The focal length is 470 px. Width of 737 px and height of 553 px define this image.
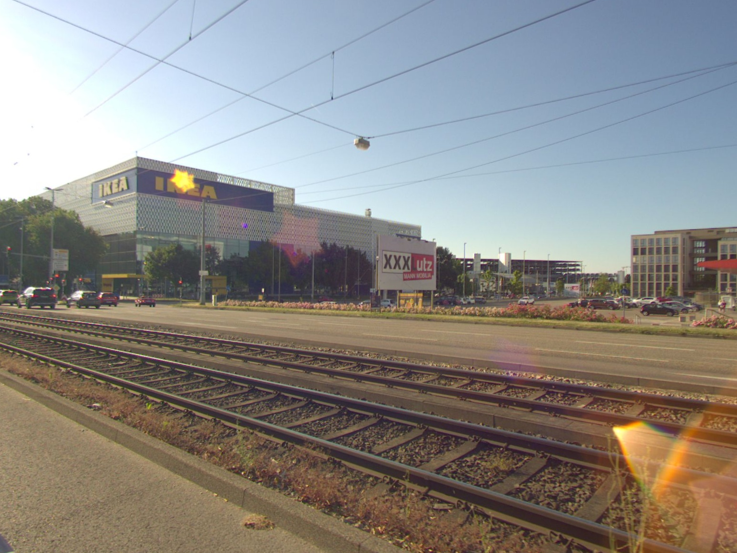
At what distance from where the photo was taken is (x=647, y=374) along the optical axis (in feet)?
29.5

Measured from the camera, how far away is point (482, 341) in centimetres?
1448

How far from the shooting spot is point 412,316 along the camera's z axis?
1140 inches

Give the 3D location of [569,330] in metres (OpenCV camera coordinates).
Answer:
(8.92, 2.31, 21.67)

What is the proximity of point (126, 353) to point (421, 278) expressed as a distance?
32.2 metres

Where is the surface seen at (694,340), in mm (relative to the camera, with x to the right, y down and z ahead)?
(11292, 2141, 17085)

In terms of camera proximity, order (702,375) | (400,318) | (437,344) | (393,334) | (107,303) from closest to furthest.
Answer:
(702,375)
(437,344)
(393,334)
(400,318)
(107,303)

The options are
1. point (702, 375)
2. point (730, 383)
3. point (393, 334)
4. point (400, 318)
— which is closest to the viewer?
point (730, 383)

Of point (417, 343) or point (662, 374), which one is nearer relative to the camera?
point (662, 374)

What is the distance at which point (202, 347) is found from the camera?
13.3m

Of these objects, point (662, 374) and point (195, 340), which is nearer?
point (662, 374)

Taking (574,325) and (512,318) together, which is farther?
(512,318)

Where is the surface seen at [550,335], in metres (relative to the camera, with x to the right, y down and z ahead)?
(6.65, 2.10, 17.77)

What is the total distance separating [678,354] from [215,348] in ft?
39.4

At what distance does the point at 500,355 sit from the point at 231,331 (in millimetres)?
9973

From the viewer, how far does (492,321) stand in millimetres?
25084

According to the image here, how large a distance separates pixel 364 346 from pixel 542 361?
4111 mm

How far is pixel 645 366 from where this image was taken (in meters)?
9.87

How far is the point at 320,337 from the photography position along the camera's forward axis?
15.4 meters

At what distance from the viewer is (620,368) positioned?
31.9ft

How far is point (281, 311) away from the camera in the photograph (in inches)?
1440

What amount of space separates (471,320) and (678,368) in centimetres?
1611

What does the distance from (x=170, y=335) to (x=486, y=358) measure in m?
10.6
